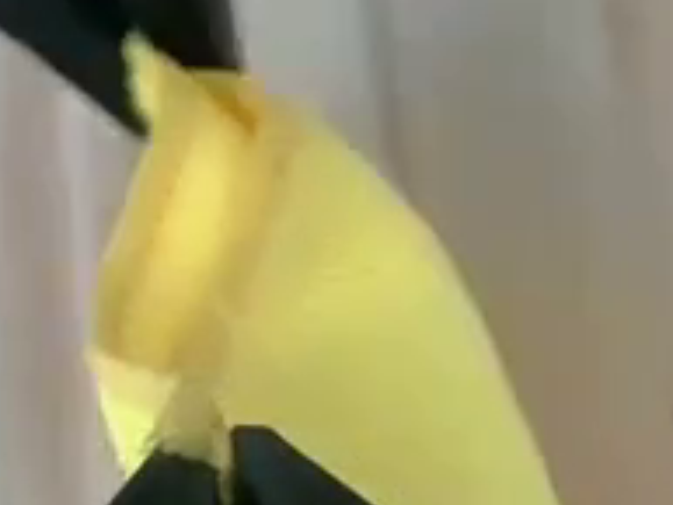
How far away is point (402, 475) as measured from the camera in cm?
13.2

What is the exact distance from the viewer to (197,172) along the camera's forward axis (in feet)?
0.469

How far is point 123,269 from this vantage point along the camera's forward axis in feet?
0.469

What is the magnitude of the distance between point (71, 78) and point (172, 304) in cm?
5.2

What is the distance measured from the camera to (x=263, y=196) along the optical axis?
13.7 centimetres

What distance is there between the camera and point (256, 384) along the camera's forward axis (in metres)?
0.126

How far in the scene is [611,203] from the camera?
0.200 m

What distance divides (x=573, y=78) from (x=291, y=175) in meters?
0.084

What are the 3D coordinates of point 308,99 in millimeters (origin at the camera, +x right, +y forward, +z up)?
(-7, 236, 31)

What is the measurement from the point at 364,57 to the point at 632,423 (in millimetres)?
86

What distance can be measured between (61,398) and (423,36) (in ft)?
0.393

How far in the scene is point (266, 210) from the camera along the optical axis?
135mm

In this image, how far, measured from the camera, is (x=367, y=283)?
138 mm

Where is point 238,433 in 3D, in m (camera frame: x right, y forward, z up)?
(-0.009, 0.105, -0.017)

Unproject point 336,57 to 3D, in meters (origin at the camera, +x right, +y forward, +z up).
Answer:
(-0.001, 0.233, 0.039)

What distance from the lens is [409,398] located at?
136 mm
